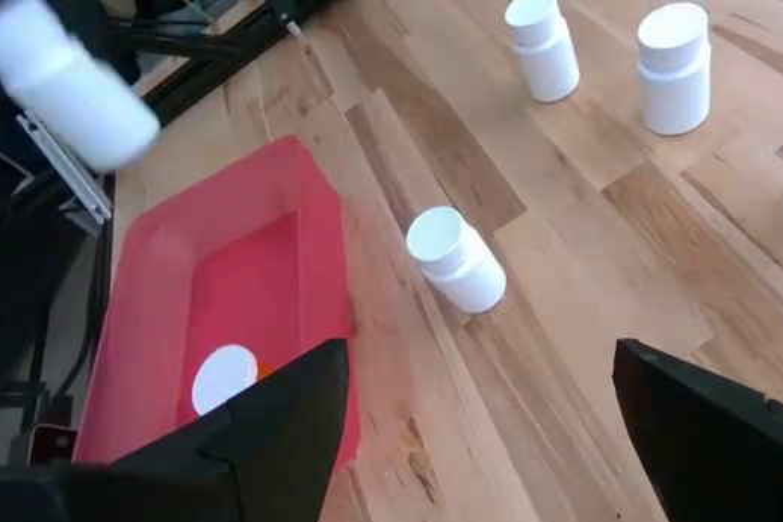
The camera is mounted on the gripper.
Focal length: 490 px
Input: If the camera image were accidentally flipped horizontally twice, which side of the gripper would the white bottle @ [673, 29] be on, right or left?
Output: right
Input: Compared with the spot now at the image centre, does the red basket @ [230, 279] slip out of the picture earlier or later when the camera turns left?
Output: later
